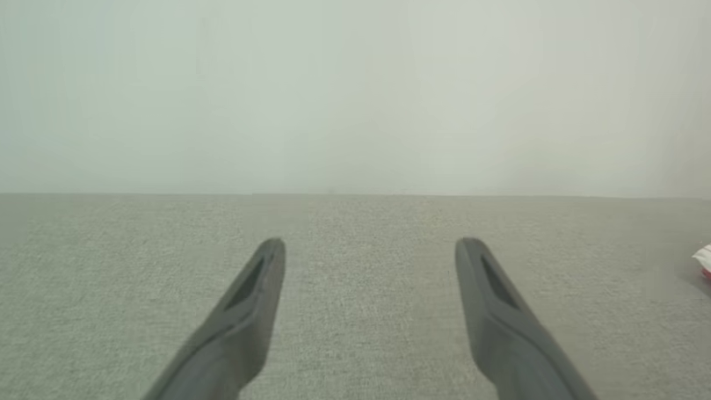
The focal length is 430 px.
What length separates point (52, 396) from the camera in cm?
18.0

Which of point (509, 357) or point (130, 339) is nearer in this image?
point (509, 357)

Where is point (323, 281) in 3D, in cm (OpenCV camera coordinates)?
(-2.0, 5.2, 27.0)

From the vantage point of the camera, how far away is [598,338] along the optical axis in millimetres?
245

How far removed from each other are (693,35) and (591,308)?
56.2cm

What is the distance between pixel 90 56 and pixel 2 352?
381mm

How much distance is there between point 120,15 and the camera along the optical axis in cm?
46.9

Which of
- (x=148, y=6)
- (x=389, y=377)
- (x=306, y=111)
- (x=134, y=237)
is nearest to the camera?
(x=389, y=377)

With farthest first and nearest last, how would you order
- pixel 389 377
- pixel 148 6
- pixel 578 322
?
pixel 148 6, pixel 578 322, pixel 389 377

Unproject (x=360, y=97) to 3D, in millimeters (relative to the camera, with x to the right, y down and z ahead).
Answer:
(7, -129, 555)

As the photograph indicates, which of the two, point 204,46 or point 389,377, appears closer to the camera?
point 389,377

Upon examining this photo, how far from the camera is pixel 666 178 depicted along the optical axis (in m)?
0.706

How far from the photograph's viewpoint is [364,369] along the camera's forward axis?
208mm

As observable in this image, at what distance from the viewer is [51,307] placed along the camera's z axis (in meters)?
0.229

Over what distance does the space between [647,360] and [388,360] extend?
15.4 centimetres

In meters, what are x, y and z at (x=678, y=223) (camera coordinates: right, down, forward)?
(0.330, 0.024, 0.421)

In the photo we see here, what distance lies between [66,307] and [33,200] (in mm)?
173

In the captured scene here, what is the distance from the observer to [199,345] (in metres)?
0.073

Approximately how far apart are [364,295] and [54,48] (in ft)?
1.466

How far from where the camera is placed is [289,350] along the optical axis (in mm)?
214

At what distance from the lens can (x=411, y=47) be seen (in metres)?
0.542

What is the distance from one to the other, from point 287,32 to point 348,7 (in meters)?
0.075

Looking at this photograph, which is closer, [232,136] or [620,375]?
[620,375]
